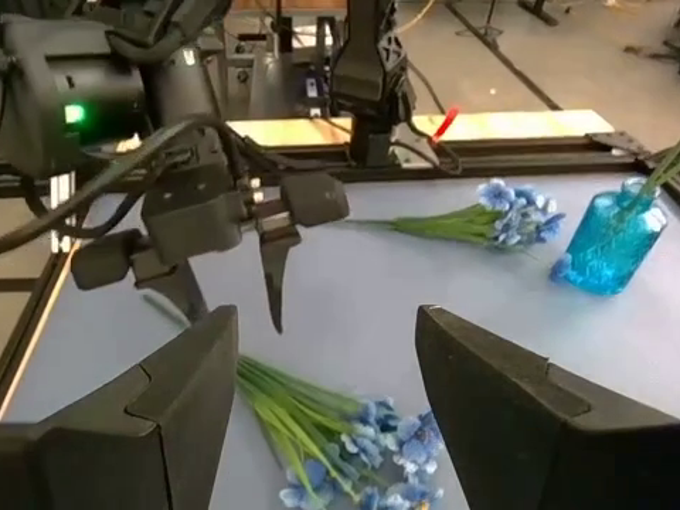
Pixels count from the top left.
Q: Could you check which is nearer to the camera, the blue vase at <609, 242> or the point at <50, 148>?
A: Looks like the point at <50, 148>.
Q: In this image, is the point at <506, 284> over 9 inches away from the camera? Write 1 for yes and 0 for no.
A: 1
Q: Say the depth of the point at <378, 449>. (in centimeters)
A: About 32.6 centimeters from the camera.
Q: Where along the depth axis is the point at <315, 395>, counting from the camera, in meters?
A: The point at <315, 395> sits about 0.357 meters away.
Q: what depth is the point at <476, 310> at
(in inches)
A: Roughly 17.8 inches.
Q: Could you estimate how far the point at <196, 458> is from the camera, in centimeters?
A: 7.1 centimeters.
